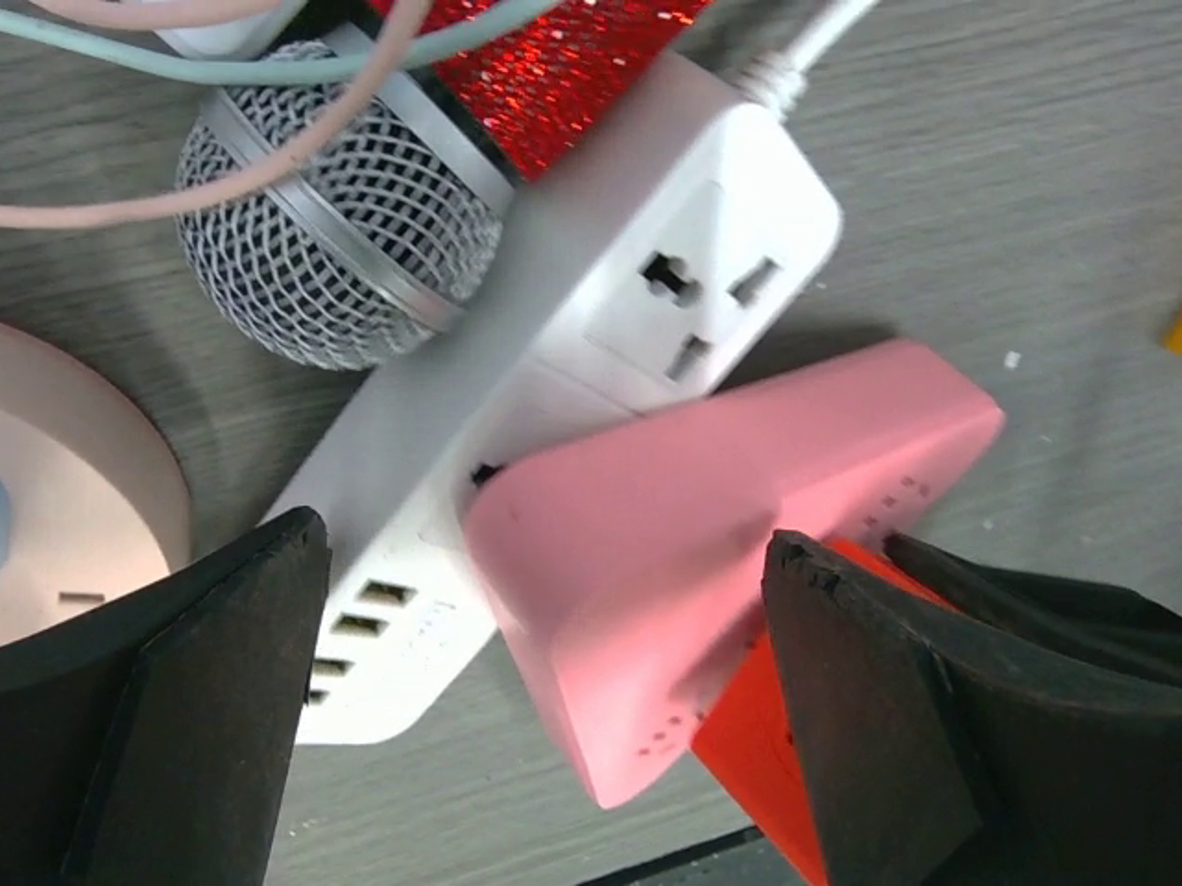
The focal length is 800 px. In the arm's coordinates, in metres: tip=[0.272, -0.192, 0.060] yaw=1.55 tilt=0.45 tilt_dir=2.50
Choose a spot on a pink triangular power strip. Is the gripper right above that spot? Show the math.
Pink triangular power strip: pixel (706, 536)
Where the gripper would land: (546, 543)
Error right in the image ≈ 0.027 m
Error up in the image ≈ 0.004 m
Image right, in the arm's axes = (cos(yaw), sin(yaw)) = (cos(1.55), sin(1.55)) = (0.021, 1.000)
Image up, in the arm's axes = (-sin(yaw), cos(yaw)) = (-1.000, 0.021)
Move = error right × image right + error up × image up = 0.027 × (0.021, 1.000) + 0.004 × (-1.000, 0.021) = (-0.003, 0.027) m
Target = tip + move = (0.272, -0.192) + (-0.003, 0.027) = (0.269, -0.165) m
Distance to move = √((-0.003)² + 0.027²) = 0.027 m
Lined up (within 0.02 m)? 0.027 ≥ 0.02, so no
